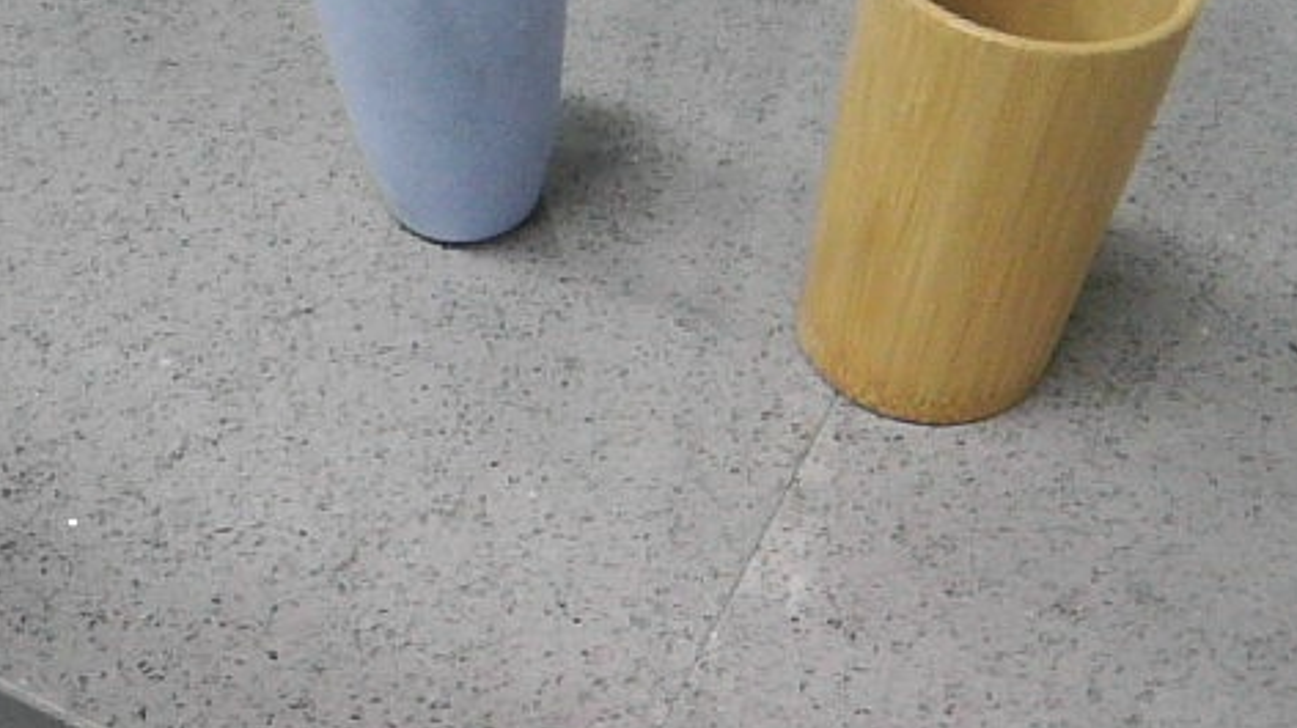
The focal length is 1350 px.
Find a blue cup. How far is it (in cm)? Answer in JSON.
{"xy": [449, 50], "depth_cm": 37.9}
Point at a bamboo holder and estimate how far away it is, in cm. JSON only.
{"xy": [913, 278], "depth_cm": 36.7}
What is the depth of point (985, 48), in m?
0.308
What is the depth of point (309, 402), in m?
0.414
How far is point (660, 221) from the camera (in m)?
0.463
